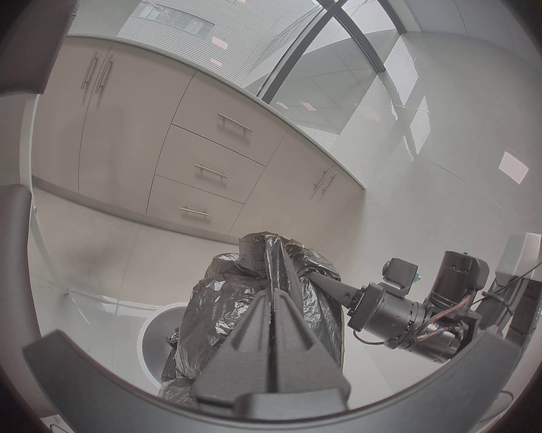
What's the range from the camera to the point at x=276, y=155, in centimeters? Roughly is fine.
70 cm
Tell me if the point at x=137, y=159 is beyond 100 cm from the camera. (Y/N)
N
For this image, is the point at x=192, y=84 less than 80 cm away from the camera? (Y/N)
Y
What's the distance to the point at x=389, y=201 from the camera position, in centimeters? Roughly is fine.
91 cm
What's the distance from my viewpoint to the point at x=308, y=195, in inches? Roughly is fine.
36 in
